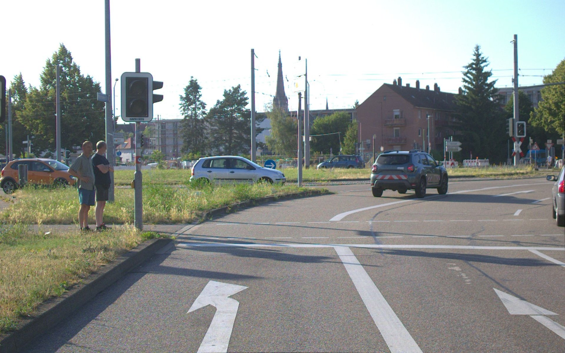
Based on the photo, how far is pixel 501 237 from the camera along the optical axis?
62.9 ft

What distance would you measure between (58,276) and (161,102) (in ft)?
32.8

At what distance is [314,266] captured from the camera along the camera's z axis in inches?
554

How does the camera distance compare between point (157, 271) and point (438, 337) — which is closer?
point (438, 337)

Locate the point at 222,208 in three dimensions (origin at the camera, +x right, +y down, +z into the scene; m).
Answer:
(-1.49, 0.90, 25.82)

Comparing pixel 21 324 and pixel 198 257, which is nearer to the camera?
pixel 21 324

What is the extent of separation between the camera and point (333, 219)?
78.3 ft

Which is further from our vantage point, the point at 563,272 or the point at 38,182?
the point at 38,182

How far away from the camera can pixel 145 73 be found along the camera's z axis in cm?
2035

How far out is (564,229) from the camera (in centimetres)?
2152

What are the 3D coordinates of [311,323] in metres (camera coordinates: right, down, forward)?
(0.28, 1.39, 9.38)

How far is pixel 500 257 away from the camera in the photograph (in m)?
15.4

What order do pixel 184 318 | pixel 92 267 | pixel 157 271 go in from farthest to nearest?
pixel 157 271 → pixel 92 267 → pixel 184 318

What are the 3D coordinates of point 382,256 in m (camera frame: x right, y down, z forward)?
(1.55, 1.27, 15.44)

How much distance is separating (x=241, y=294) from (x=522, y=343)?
3.60 metres

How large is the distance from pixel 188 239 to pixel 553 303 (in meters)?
8.74

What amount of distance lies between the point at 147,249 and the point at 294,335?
6297 mm

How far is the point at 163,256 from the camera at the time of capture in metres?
15.0

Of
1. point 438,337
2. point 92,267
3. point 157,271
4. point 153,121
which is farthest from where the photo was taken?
point 153,121

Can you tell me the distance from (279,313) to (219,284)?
2248 mm

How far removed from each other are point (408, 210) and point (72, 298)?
18.6m

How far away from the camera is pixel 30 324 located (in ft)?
26.7

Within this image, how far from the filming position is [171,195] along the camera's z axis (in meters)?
27.7
